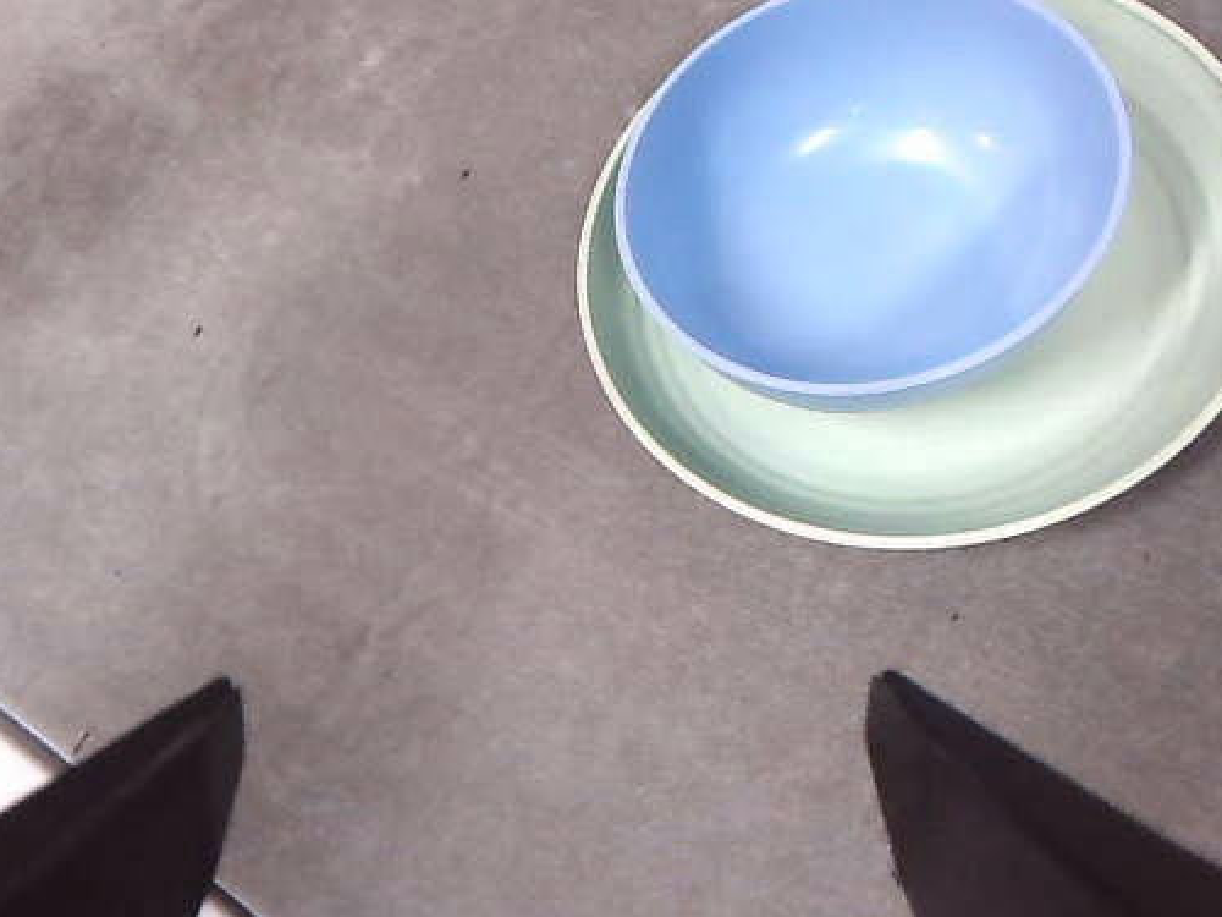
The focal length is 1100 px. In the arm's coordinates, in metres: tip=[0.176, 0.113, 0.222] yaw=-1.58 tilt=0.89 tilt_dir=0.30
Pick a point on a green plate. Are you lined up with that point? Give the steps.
Green plate: at (1091, 407)
Spot straight below the gripper: (818, 885)
Offset right in the picture: about 0.090 m
Offset up in the picture: about 0.125 m
Picture right, in the arm's axes = (cos(yaw), sin(yaw)) = (cos(-1.58), sin(-1.58)) = (-0.009, -1.000)
Picture up, in the arm's axes = (-sin(yaw), cos(yaw)) = (1.000, -0.009)
Move = offset right * picture right + offset up * picture up = 0.090 * (-0.009, -1.000) + 0.125 * (1.000, -0.009) = (0.124, -0.091) m
Target = tip + move = (0.176, 0.113) + (0.124, -0.091) = (0.300, 0.022) m
Length of the move = sqrt(0.124^2 + (-0.091)^2) = 0.154 m
Lined up (within 0.02 m)? 0.154 >= 0.02, so no
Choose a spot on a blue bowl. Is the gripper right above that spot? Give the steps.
Blue bowl: at (873, 182)
Spot straight below the gripper: (818, 885)
Offset right in the picture: about 0.041 m
Offset up in the picture: about 0.216 m
Picture right, in the arm's axes = (cos(yaw), sin(yaw)) = (cos(-1.58), sin(-1.58)) = (-0.009, -1.000)
Picture up, in the arm's axes = (-sin(yaw), cos(yaw)) = (1.000, -0.009)
Move = offset right * picture right + offset up * picture up = 0.041 * (-0.009, -1.000) + 0.216 * (1.000, -0.009) = (0.216, -0.043) m
Target = tip + move = (0.176, 0.113) + (0.216, -0.043) = (0.392, 0.070) m
Length of the move = sqrt(0.216^2 + (-0.043)^2) = 0.220 m
Lined up (within 0.02 m)? 0.220 >= 0.02, so no
